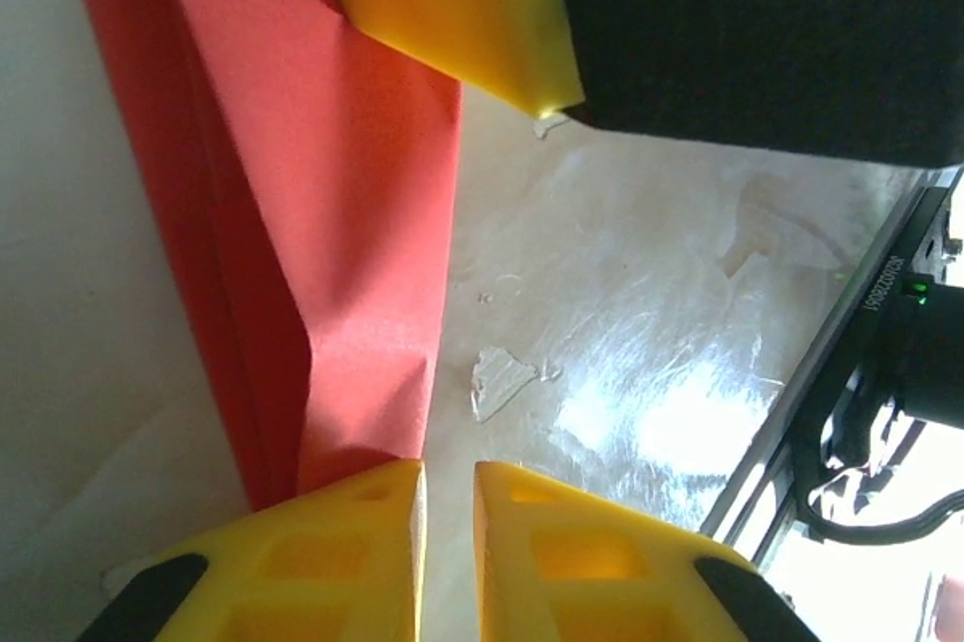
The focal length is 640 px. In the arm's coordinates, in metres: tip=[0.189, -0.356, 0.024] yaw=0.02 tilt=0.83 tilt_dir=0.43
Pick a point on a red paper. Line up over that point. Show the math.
Red paper: at (295, 144)
Going straight down, the gripper lands at: (402, 468)
Offset right in the image ≈ -0.021 m
Offset up in the image ≈ 0.050 m
Image right, in the arm's axes = (cos(yaw), sin(yaw)) = (cos(0.02), sin(0.02)) = (1.000, 0.020)
Image up, in the arm's axes = (-sin(yaw), cos(yaw)) = (-0.020, 1.000)
Move = offset right * image right + offset up * image up = -0.021 * (1.000, 0.020) + 0.050 * (-0.020, 1.000) = (-0.022, 0.050) m
Target = tip + move = (0.189, -0.356) + (-0.022, 0.050) = (0.167, -0.306) m
Distance to move = sqrt((-0.022)^2 + 0.050^2) = 0.055 m
Lined up to begin with (within 0.02 m)? 0.055 >= 0.02, so no
